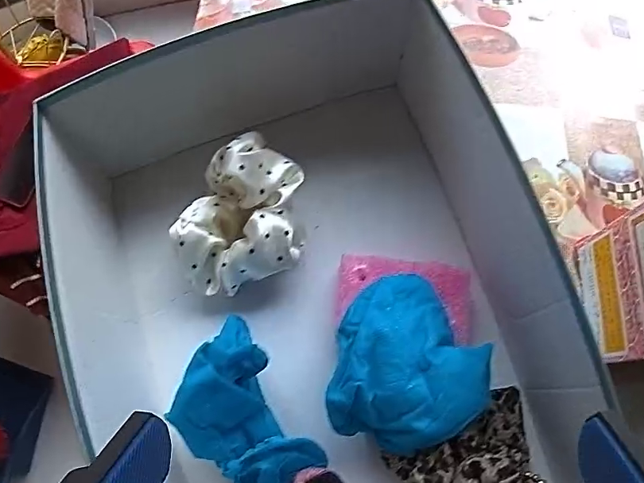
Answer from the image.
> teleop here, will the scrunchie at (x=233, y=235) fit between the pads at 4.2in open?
Yes
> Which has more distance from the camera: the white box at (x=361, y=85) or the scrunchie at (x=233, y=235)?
The white box
